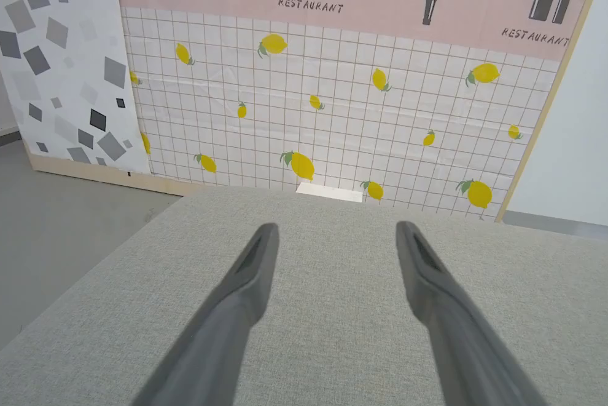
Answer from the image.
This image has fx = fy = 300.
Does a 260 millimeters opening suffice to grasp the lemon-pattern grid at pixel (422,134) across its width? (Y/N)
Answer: N
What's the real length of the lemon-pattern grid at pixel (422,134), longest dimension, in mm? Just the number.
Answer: 1265
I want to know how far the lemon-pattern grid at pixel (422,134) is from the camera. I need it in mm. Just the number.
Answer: 916
